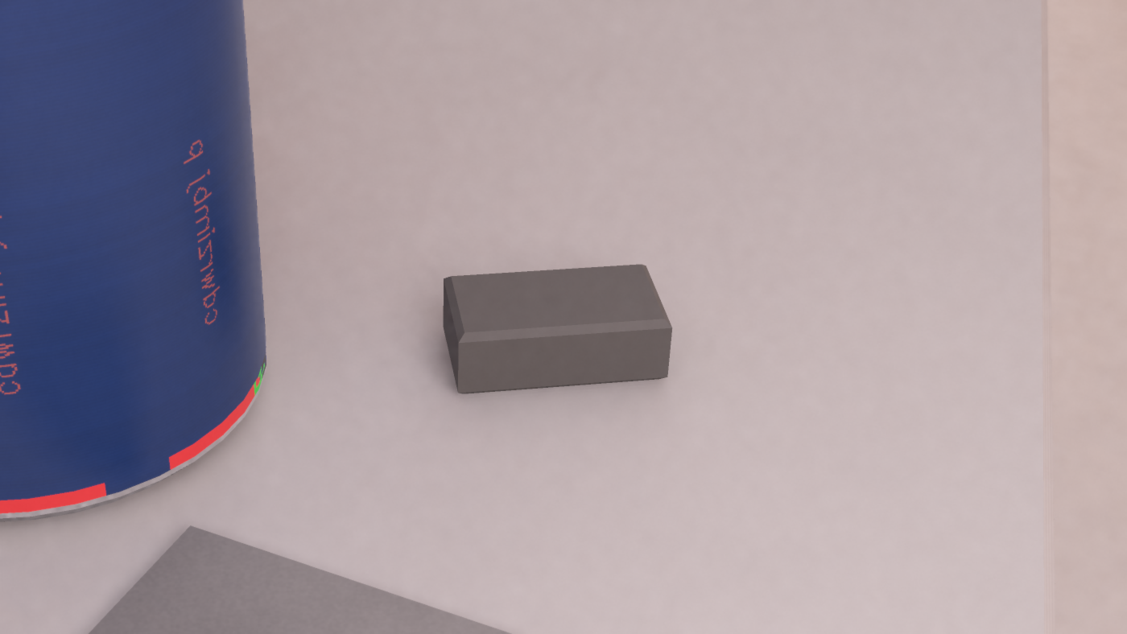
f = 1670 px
Question: How far from the camera would you say the block at [555, 328] is? Tell me briefly.
Answer: 10.8 inches.

Question: At what distance from the camera does the spot at [822, 76] appear? Tell me briefly.
Answer: Looks like 15.2 inches.

Question: closest to cam between the spot at [1061, 89] and the spot at [59, 107]? Tell me briefly.
Answer: The spot at [59, 107], it seems.

Question: So how far away from us is the spot at [197, 278] in this picture? Tell me briefly.
Answer: 9.5 inches.

Question: Compute the depth of the spot at [117, 423] in camera coordinates. Answer in a sentence.
Answer: The spot at [117, 423] sits about 9.5 inches away.

Question: Let me know the depth of the spot at [232, 249]. Tell me briefly.
Answer: About 9.7 inches.

Question: Guess how far the spot at [72, 301] is from the lens. Answer in a sentence.
Answer: That's 8.9 inches.

Question: Determine the distance from the spot at [72, 301] to the spot at [232, 249]. Tell me briefly.
Answer: 1.1 inches

